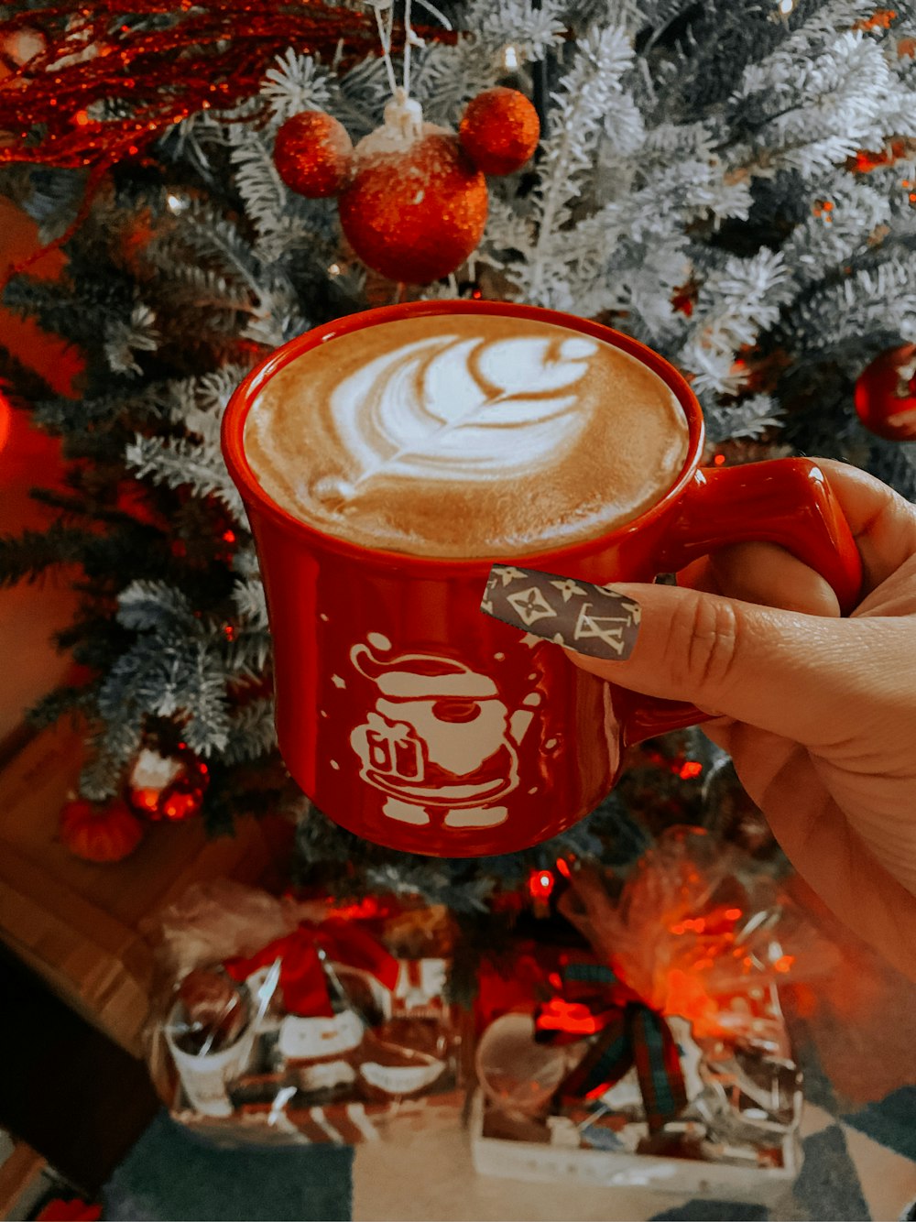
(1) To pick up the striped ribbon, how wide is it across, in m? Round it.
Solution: My estimate is 0.09 metres.
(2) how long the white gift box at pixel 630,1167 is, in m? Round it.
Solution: I'd put the white gift box at pixel 630,1167 at 0.22 metres.
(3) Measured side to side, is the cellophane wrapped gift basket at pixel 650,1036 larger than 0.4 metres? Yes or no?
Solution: No.
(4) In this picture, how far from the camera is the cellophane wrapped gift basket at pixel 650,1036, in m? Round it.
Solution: About 0.81 metres.
